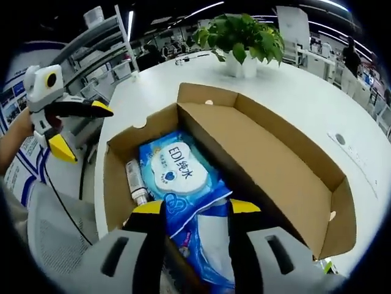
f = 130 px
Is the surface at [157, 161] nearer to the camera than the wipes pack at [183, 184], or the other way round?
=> the wipes pack at [183, 184]
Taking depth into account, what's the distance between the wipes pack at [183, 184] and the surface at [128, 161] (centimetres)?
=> 14.2 centimetres
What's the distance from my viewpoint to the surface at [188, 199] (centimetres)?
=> 15.1 centimetres
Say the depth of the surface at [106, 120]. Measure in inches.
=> 19.4 inches
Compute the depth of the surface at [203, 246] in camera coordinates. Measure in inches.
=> 3.8 inches
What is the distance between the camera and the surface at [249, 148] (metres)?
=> 0.144 metres
